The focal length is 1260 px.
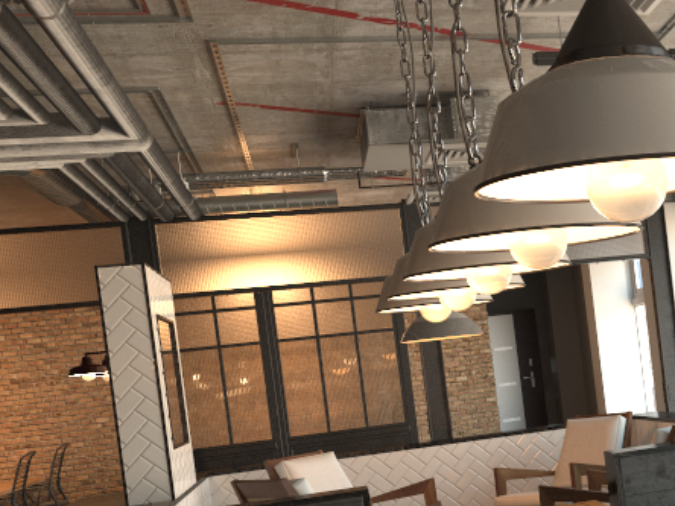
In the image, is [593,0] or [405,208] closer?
[593,0]

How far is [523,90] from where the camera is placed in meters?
1.48

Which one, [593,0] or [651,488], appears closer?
[593,0]

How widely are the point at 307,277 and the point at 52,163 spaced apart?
9.89 ft

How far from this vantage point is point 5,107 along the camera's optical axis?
670cm

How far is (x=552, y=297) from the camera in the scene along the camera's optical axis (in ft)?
56.2

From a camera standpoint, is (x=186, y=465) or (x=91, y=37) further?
(x=186, y=465)

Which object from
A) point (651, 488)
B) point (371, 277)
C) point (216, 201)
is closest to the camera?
point (651, 488)

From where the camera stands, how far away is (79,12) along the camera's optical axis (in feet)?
21.2

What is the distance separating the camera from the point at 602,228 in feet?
7.59

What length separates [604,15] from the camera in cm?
152

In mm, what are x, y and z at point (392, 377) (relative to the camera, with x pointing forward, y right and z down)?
(11714, 451, 1083)

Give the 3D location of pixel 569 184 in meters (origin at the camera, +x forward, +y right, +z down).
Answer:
(1.71, 0.29, -0.10)

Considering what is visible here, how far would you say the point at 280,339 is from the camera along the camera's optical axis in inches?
461

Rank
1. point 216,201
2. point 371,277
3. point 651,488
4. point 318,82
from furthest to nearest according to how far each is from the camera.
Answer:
point 216,201, point 371,277, point 318,82, point 651,488

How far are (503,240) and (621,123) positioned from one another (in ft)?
3.26

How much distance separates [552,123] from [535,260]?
30.4 inches

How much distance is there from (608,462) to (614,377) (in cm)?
785

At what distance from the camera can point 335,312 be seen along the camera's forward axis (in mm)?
11762

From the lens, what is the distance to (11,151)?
25.1 ft

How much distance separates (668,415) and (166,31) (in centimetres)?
444

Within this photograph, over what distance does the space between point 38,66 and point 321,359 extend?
6.18m

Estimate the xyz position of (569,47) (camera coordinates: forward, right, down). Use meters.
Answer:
(1.53, 0.26, -0.24)
